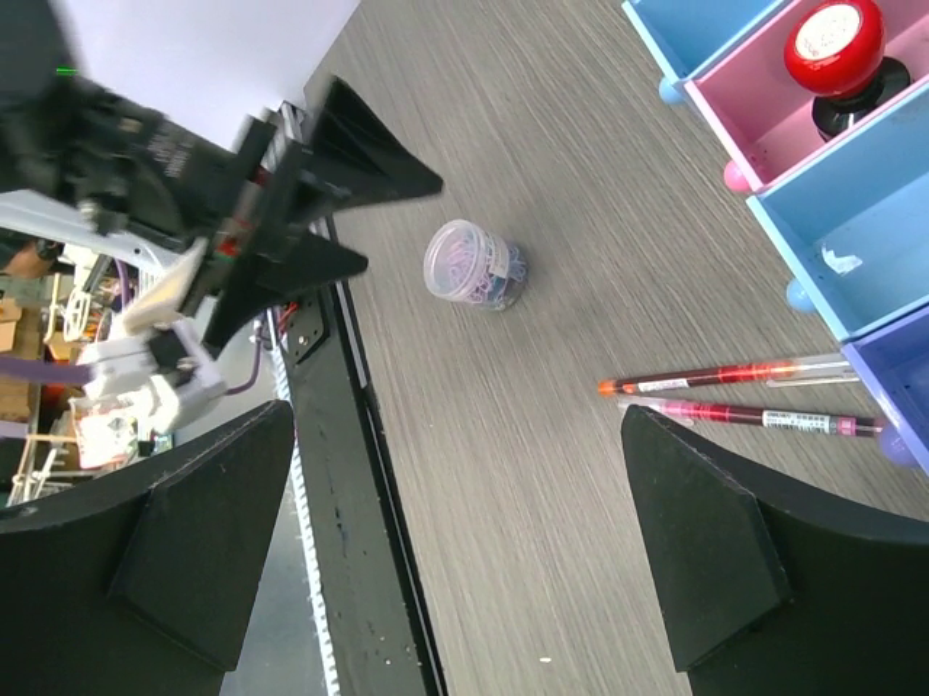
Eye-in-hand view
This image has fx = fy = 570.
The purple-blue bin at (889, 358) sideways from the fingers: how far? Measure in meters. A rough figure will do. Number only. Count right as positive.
0.18
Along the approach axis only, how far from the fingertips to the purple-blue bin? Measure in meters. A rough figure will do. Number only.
0.07
